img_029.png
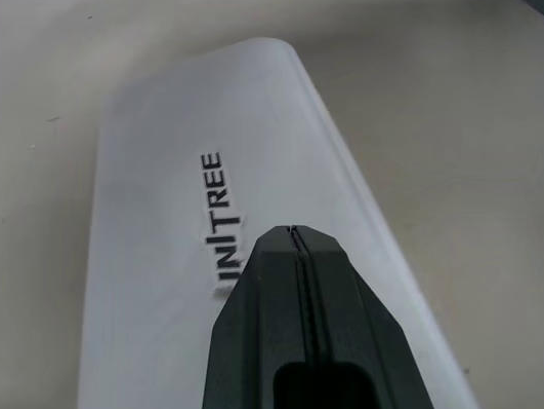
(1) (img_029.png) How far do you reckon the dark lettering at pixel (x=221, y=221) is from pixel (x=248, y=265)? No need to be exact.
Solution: 47 mm
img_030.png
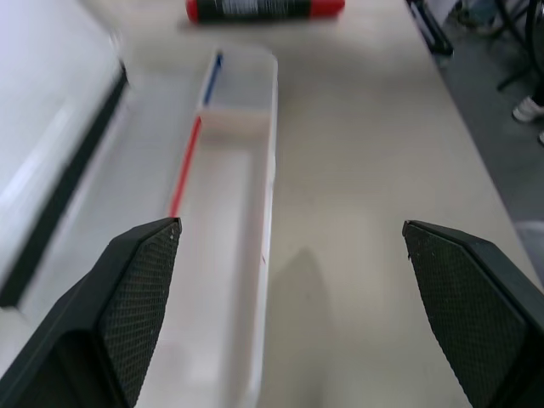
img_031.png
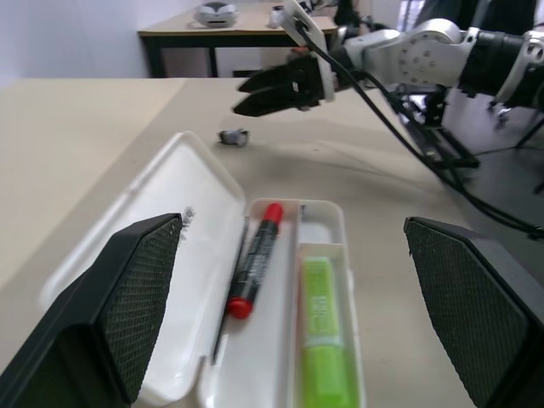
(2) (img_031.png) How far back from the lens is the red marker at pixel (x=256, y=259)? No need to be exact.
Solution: 249 mm
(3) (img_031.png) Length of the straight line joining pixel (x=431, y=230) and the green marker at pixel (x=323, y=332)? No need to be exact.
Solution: 145 mm
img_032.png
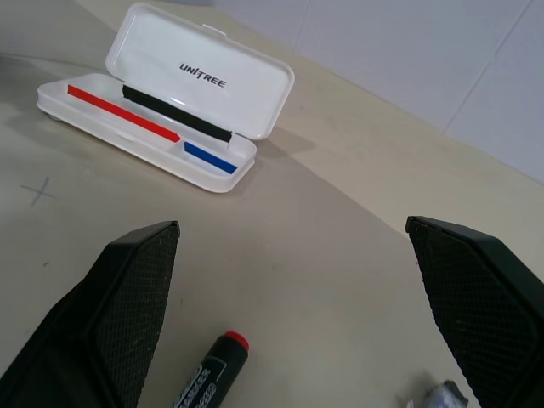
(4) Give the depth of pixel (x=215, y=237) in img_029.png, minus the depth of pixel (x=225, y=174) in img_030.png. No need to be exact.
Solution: -50 mm
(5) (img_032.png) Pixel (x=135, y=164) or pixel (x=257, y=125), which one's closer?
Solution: pixel (x=135, y=164)
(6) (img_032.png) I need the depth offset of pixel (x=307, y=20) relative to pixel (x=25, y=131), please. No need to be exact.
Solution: 500 mm
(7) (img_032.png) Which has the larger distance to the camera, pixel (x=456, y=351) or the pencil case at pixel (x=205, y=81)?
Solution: the pencil case at pixel (x=205, y=81)
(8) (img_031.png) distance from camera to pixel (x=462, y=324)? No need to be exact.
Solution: 72 mm
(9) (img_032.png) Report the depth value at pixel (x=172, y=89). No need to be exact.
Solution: 360 mm
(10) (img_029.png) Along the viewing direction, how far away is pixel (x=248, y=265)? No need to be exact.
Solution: 73 mm
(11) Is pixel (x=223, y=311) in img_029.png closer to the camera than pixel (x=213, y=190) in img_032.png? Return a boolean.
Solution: true
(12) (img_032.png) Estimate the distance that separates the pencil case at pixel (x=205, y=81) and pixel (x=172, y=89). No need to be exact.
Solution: 36 mm
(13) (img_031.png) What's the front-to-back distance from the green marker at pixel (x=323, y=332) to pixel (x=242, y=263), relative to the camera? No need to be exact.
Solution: 42 mm
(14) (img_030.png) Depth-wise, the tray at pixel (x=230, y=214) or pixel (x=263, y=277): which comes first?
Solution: pixel (x=263, y=277)
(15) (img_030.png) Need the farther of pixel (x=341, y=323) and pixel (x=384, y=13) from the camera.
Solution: pixel (x=384, y=13)
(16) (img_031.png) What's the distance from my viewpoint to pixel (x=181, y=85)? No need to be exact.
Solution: 712 mm
